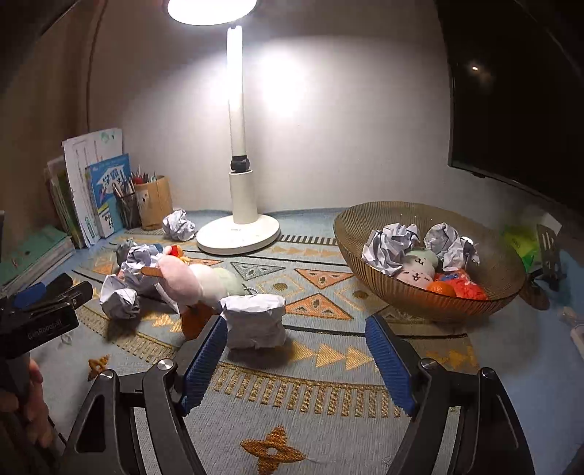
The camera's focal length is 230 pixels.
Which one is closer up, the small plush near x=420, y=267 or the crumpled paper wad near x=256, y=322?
It looks like the crumpled paper wad is nearer.
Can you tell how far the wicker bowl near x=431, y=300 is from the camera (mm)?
About 153 mm.
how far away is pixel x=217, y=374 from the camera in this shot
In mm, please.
172 mm, roughly.
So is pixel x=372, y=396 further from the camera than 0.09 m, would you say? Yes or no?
yes
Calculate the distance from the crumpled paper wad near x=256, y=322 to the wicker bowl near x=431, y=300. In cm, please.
approx 14 cm
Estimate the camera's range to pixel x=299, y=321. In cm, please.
23 cm.
